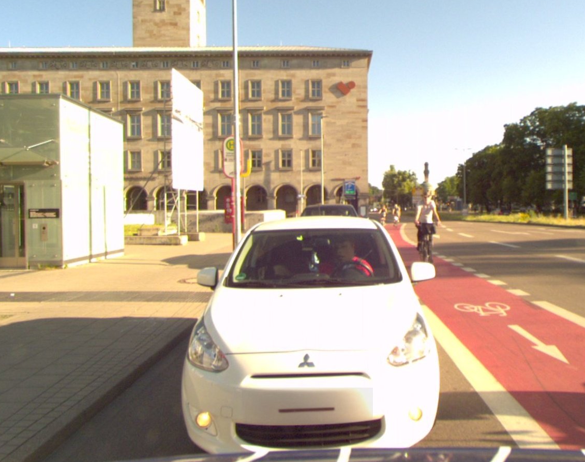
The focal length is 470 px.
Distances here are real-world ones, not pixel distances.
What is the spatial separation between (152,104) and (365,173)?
86.6 feet

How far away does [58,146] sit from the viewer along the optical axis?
1197cm

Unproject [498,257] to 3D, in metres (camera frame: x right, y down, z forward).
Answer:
(6.30, 0.79, 13.65)

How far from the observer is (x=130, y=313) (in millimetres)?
7550

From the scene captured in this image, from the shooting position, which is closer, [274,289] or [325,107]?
[274,289]

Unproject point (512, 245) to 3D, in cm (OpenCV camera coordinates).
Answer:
(847, 54, 1712)

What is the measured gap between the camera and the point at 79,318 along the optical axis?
736 centimetres

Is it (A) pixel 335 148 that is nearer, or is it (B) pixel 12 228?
(B) pixel 12 228

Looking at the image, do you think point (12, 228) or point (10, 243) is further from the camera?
point (10, 243)

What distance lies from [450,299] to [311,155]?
1918 inches

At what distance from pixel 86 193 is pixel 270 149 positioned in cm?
4397

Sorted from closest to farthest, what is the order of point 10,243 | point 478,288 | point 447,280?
1. point 478,288
2. point 447,280
3. point 10,243

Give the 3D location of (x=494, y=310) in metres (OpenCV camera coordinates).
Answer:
(3.21, 1.25, 7.12)

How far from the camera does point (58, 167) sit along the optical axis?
39.3 ft

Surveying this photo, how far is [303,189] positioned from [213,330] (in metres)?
53.0

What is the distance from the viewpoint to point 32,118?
39.3 feet

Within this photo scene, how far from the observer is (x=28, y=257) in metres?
12.2

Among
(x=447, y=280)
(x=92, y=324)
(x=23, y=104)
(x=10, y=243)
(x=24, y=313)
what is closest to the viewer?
(x=92, y=324)

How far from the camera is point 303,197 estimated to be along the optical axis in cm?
5566

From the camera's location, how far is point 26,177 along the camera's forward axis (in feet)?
39.7

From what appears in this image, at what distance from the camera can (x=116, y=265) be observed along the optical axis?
13867 millimetres

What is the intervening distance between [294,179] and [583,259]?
4506cm

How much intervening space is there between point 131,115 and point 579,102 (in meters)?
65.7
